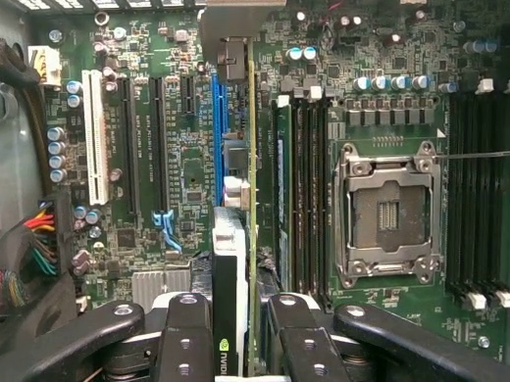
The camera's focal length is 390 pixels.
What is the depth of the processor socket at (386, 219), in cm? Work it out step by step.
True size ≈ 8.3 cm
Edges: (386, 157), (386, 274)
Size in the image = 274 - 157 = 117 px
Distance from the camera = focal length × true size / size in the image = 390 × 8.3 / 117 = 27.7 cm
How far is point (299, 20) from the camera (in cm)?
24.4
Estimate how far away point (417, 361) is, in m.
0.083
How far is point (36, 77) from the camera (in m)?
0.211
